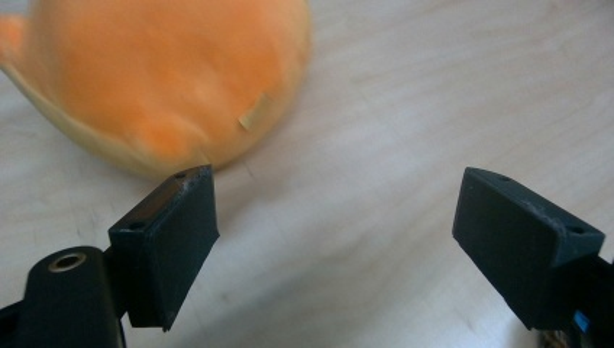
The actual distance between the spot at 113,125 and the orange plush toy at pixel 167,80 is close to 3.0 cm.
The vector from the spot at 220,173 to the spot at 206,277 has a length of 6.1 cm.
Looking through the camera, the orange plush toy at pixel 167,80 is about 13.9 cm away.
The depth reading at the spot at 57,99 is 13.2 cm.
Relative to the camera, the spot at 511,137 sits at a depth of 20.9 cm.
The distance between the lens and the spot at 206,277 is 16.3 cm.
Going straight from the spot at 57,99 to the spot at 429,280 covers 19.4 cm.
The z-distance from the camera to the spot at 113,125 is 13.6 cm.
